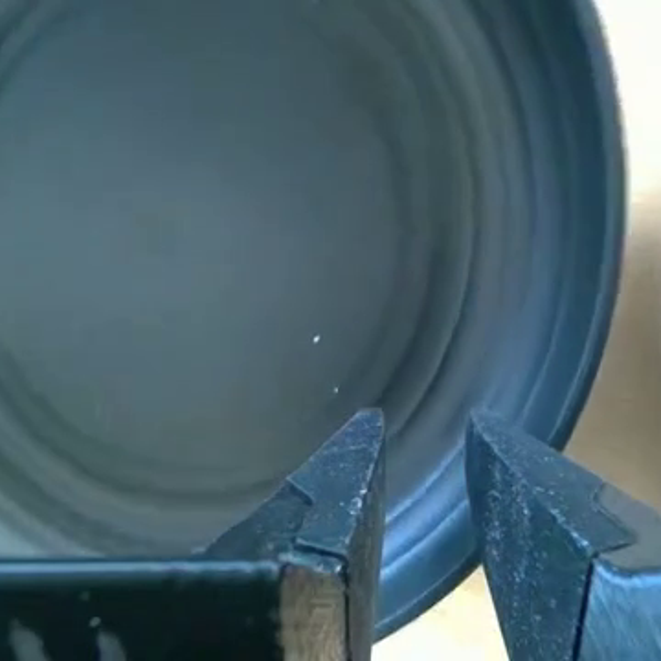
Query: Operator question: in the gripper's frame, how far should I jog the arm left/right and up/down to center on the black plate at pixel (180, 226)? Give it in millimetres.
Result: left 64 millimetres, then up 26 millimetres
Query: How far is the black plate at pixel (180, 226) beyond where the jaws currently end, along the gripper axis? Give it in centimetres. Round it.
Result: 6 centimetres
